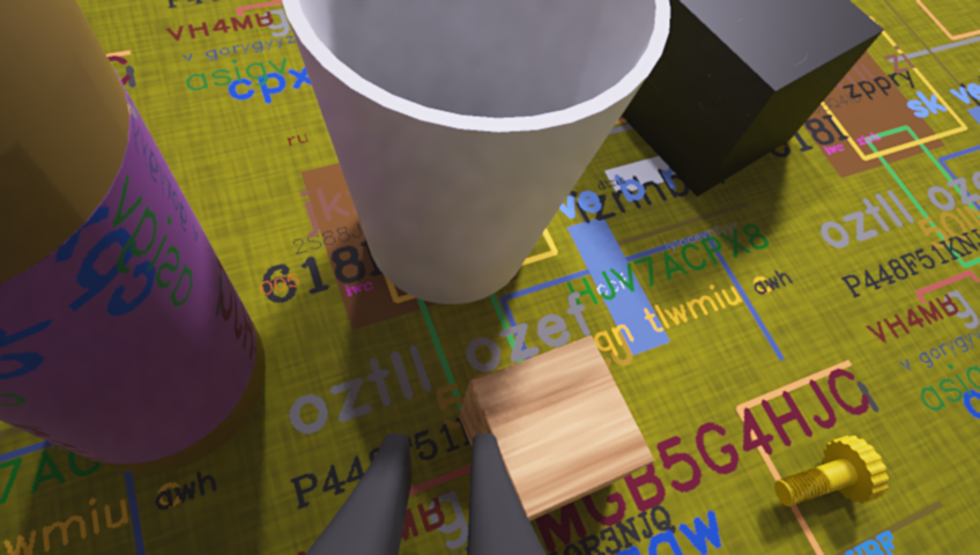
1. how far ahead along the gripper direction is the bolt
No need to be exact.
3 centimetres more.
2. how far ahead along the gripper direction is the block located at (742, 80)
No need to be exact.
9 centimetres more.
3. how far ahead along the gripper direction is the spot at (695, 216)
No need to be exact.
11 centimetres more.
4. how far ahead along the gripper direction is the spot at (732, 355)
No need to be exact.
7 centimetres more.
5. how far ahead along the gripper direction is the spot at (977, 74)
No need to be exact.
20 centimetres more.
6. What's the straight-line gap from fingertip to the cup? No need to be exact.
The gap is 7 centimetres.
